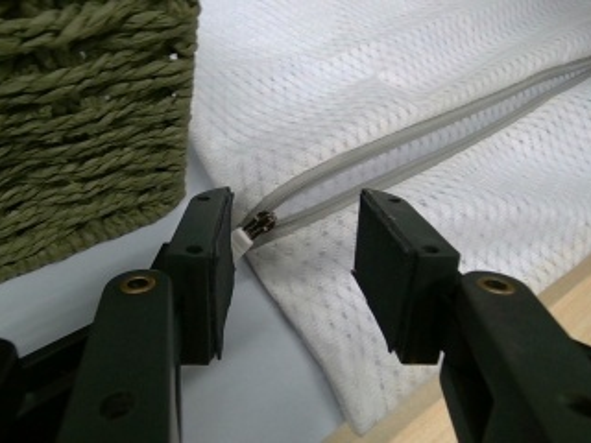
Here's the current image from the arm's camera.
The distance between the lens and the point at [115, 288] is 7 centimeters.
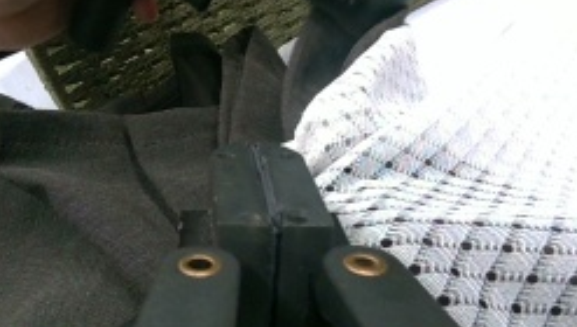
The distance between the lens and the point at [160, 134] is 30 centimeters.
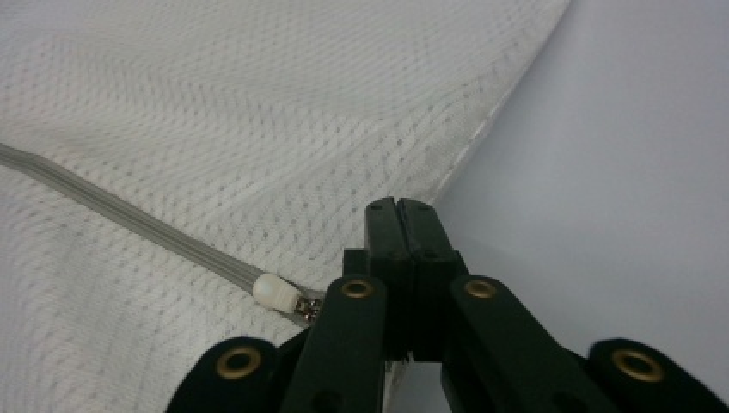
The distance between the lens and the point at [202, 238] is 15 centimeters.
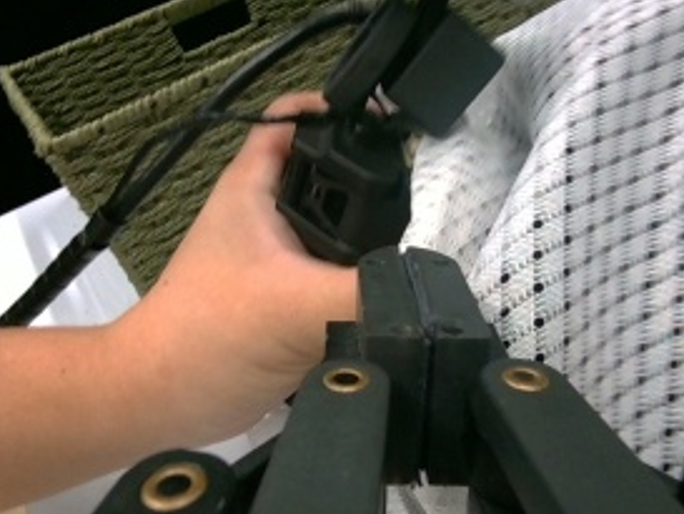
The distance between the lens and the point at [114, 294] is 37 centimeters.
